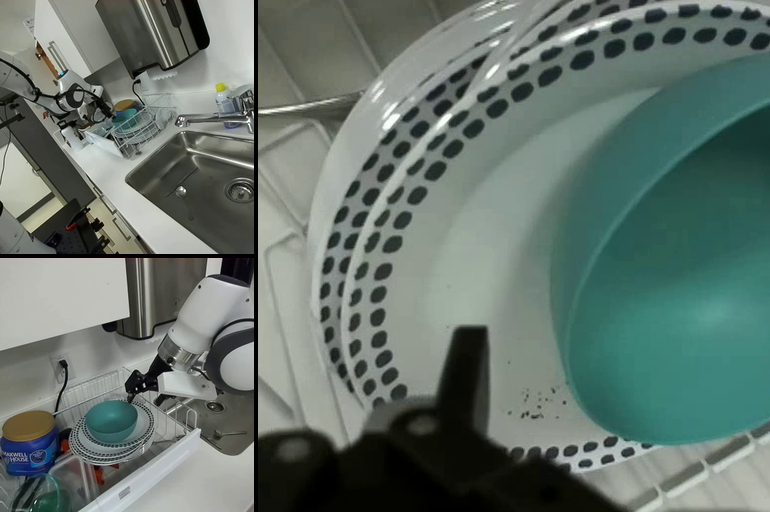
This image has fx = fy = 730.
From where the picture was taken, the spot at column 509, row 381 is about 347 millimetres away.
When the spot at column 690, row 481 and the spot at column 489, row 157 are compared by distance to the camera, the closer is the spot at column 489, row 157.
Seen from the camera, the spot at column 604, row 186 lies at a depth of 245 millimetres.
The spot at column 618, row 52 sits 257 millimetres from the camera.
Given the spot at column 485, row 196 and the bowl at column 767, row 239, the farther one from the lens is the bowl at column 767, row 239.
